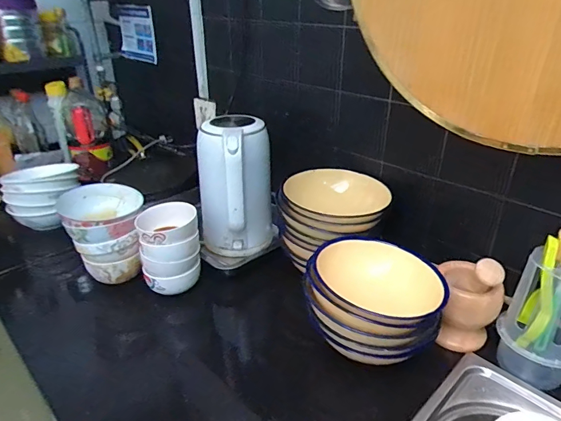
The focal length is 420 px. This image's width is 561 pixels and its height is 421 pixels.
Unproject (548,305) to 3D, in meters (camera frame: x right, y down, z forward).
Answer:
(0.358, 0.127, 0.557)

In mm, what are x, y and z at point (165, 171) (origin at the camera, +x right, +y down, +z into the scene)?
(-347, -118, 1254)

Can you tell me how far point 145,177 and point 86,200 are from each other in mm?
417

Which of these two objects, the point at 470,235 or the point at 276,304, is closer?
the point at 470,235

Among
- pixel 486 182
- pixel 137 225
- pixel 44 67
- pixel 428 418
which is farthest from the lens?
pixel 44 67

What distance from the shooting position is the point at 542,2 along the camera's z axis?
0.418 metres

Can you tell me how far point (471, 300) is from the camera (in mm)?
595

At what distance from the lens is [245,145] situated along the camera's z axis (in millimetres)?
752

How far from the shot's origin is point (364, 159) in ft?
2.587

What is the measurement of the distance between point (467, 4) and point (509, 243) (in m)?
0.368

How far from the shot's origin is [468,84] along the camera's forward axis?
1.592ft

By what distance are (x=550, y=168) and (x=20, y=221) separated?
3.449 feet

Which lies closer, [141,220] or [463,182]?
[463,182]

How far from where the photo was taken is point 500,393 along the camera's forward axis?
591 mm

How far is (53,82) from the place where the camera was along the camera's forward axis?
1.144 m

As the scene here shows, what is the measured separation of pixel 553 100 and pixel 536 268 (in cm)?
23.1

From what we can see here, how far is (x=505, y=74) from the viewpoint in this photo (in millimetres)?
461

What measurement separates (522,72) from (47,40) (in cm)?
125.9

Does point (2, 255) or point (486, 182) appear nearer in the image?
point (486, 182)

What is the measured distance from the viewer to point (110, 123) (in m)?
1.273

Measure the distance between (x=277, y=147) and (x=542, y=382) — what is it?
1.971 ft

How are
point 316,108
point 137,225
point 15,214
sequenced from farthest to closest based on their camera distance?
point 15,214 → point 316,108 → point 137,225

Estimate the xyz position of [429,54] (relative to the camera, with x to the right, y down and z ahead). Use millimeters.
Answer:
(176, -185, 495)
